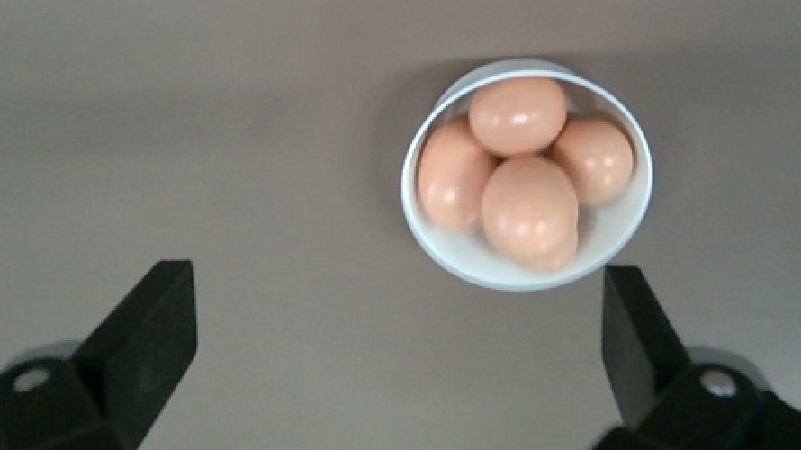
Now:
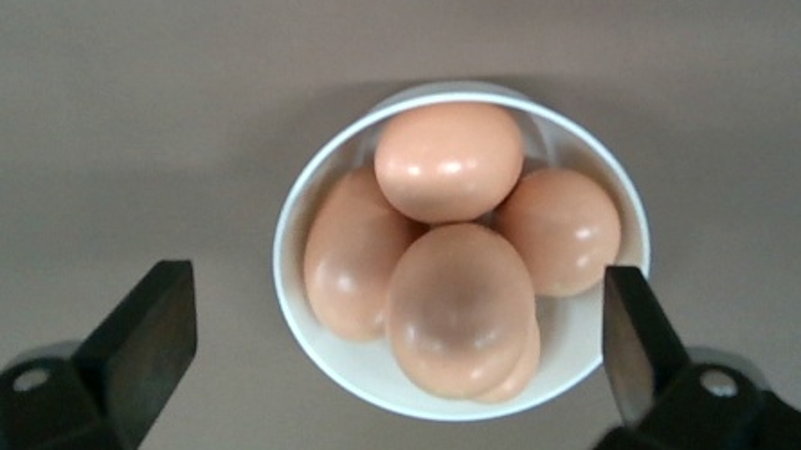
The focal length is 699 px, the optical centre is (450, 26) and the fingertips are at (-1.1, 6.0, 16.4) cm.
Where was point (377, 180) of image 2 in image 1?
[471, 128]
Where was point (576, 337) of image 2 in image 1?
[601, 232]
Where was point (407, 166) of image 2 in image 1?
[491, 119]
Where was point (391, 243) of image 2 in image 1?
[481, 169]
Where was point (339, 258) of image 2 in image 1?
[445, 179]
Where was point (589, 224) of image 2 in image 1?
[612, 155]
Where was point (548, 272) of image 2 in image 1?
[585, 186]
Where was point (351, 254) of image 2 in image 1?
[454, 177]
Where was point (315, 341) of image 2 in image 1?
[428, 233]
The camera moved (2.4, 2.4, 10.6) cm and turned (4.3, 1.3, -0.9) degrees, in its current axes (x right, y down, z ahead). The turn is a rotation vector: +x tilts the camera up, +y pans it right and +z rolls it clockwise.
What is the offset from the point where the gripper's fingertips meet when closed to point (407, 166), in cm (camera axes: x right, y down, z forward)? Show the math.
Same point in image 1: (491, 119)
Lens distortion: small
With the camera's turn undone = (491, 119) rotated by (-4.3, -1.3, 0.9) degrees = (474, 173)
Disparity in x = 474 − 407 = 67 px
Pixels from centre = 474 − 450 = 24 px
Depth = (focal length × move right − pixels from centre × move ahead) ÷ disparity = (699 × 2.4 − 24 × 10.6) ÷ 67 = (1677.6 − 254.4) ÷ 67 = 1423.2 ÷ 67 = 21.2 cm
Right of the camera = (x − centre x) × depth ÷ focal length = (407 − 450) × 21.2 ÷ 699 = -1.3 cm
Down from the camera = (y − centre y) × depth ÷ focal length = (166 − 26) × 21.2 ÷ 699 = 4.2 cm
Offset = (right, down, depth) − fingertips = (-1.3, 4.2, 21.2) − (-1.1, 6.0, 16.4) = (-0.2, -1.8, 4.8) cm
Between the fingers? no
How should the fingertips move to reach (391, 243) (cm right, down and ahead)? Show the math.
Same point in image 1: (481, 169)
Lens distortion: small
With the camera's turn undone = (481, 169) rotated by (-4.3, -1.3, 0.9) degrees = (463, 225)
Disparity in x = 463 − 391 = 72 px
Pixels from centre = 463 − 450 = 13 px
Depth = (focal length × move right − pixels from centre × move ahead) ÷ disparity = (699 × 2.4 − 13 × 10.6) ÷ 72 = (1677.6 − 137.8) ÷ 72 = 1539.8 ÷ 72 = 21.4 cm
Right of the camera = (x − centre x) × depth ÷ focal length = (391 − 450) × 21.4 ÷ 699 = -1.8 cm
Down from the camera = (y − centre y) × depth ÷ focal length = (243 − 26) × 21.4 ÷ 699 = 6.6 cm
Offset = (right, down, depth) − fingertips = (-1.8, 6.6, 21.4) − (-1.1, 6.0, 16.4) = (-0.7, 0.6, 5.0) cm
Between the fingers? no
